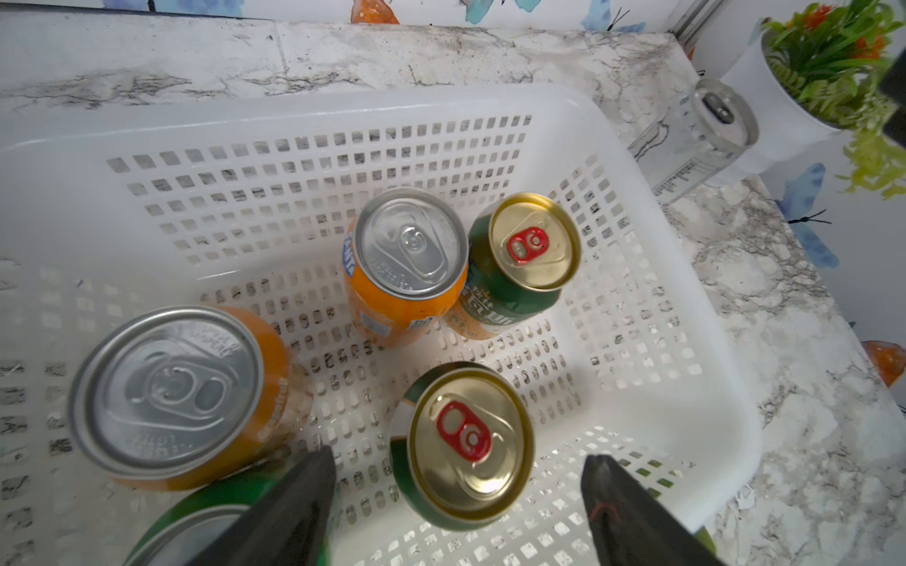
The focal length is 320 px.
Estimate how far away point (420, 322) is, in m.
0.162
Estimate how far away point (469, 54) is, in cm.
37.6
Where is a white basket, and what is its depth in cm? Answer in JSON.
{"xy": [162, 205], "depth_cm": 17.6}
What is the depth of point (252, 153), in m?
0.175
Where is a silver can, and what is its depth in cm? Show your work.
Location: (700, 138)
Opposite edges: (667, 111), (719, 171)
Size in pixels = √((719 - 667)² + (171 - 111)²) = 79 px
True size ≈ 5.1 cm
Distance = focal length · true size / size in pixels = 320 · 5.1 / 79 = 20.7 cm
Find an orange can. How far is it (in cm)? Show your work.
Location: (404, 244)
Opposite edges: (344, 276), (467, 256)
Size in pixels = √((467 - 344)² + (276 - 256)²) = 125 px
True size ≈ 5.8 cm
Distance = focal length · true size / size in pixels = 320 · 5.8 / 125 = 14.8 cm
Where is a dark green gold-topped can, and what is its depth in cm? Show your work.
Location: (460, 425)
Opposite edges: (400, 489), (521, 402)
Size in pixels = √((521 - 400)² + (489 - 402)²) = 149 px
True size ≈ 5.9 cm
Distance = focal length · true size / size in pixels = 320 · 5.9 / 149 = 12.7 cm
